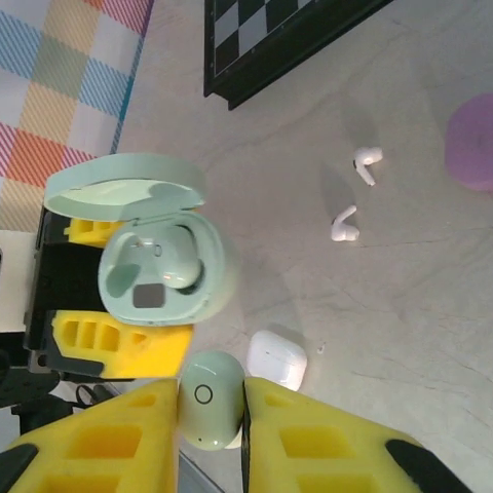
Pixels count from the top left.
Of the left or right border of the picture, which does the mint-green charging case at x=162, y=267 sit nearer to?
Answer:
Left
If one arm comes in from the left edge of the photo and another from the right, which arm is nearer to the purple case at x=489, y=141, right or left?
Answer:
Right
